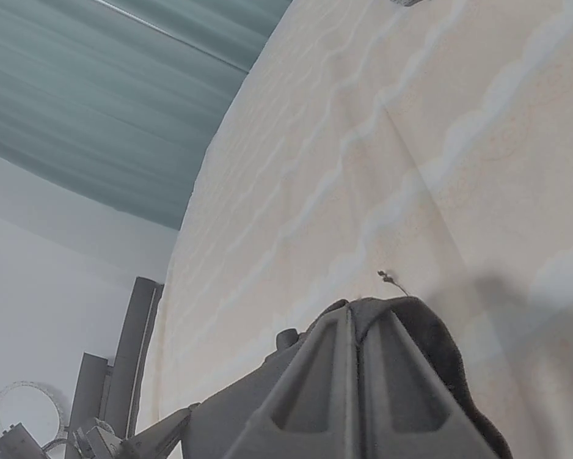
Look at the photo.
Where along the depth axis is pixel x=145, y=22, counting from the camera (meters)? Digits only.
1.291

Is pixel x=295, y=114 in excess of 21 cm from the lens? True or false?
true

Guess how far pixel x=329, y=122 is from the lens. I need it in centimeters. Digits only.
26.2

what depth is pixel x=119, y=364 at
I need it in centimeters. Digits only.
207.7

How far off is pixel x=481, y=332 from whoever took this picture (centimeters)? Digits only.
9.7

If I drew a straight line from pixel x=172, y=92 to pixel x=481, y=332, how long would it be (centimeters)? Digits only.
185.3

